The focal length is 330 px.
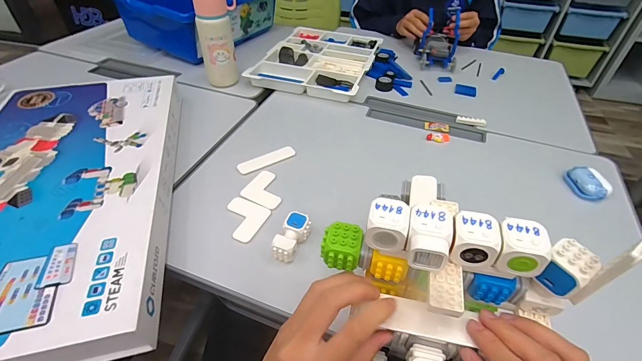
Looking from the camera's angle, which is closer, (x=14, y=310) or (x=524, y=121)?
(x=14, y=310)

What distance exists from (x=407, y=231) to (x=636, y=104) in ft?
8.793

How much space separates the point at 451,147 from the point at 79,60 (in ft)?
3.009

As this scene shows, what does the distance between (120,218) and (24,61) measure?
69.1 cm

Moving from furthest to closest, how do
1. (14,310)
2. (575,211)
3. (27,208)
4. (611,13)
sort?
(611,13), (575,211), (27,208), (14,310)

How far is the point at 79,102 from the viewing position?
2.035 ft

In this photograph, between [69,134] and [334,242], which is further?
[69,134]

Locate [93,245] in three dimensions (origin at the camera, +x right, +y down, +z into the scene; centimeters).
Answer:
(-26.6, 7.6, 38.7)

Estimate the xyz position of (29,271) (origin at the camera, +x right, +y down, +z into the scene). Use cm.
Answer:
(-31.9, 10.0, 36.2)

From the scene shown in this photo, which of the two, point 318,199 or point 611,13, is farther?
point 611,13

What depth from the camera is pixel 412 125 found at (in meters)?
0.689

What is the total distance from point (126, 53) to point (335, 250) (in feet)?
3.120

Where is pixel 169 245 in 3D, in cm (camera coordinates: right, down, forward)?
(-20.8, 8.8, 45.3)

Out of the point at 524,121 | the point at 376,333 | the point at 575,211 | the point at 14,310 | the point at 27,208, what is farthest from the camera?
the point at 524,121

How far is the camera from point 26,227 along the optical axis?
407 mm

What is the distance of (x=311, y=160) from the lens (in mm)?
599

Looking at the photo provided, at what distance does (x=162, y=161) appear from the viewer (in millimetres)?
508

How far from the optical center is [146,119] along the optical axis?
583mm

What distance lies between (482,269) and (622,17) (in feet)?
7.937

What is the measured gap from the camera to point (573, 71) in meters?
2.088

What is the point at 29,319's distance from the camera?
1.061ft

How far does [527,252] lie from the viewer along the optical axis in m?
0.225

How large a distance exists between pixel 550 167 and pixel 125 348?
68.6cm
